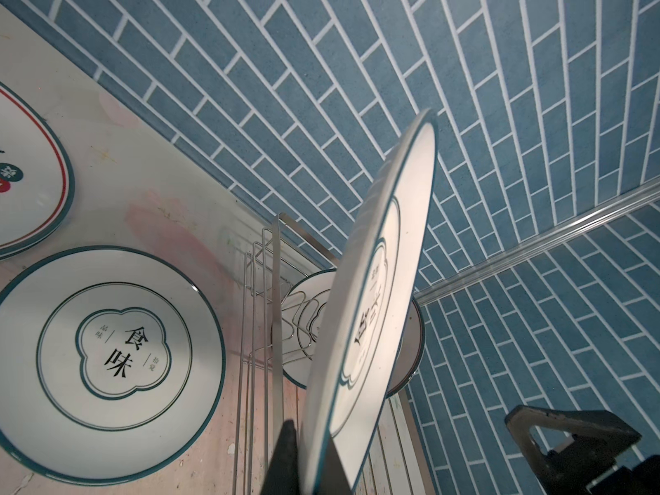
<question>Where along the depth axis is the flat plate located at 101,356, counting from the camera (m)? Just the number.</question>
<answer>0.229</answer>
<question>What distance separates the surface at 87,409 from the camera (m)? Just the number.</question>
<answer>0.203</answer>
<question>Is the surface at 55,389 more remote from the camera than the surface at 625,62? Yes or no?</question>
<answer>no</answer>
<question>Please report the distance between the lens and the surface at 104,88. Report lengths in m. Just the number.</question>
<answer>0.414</answer>
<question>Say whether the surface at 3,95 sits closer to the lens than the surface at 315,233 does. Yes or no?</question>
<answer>yes</answer>
